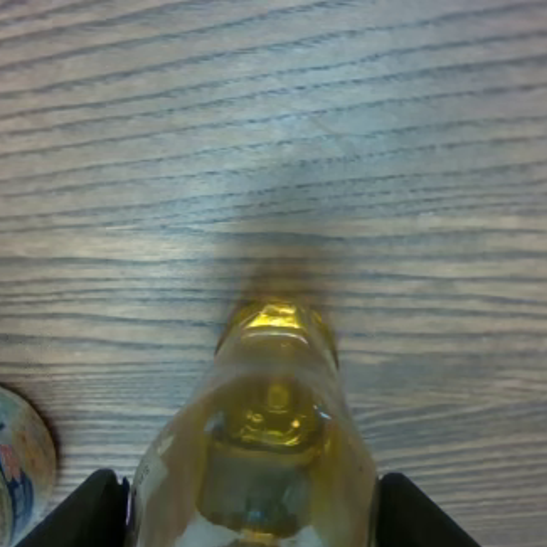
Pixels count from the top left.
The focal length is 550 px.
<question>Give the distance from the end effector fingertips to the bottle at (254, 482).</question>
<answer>It's 0.010 meters.</answer>
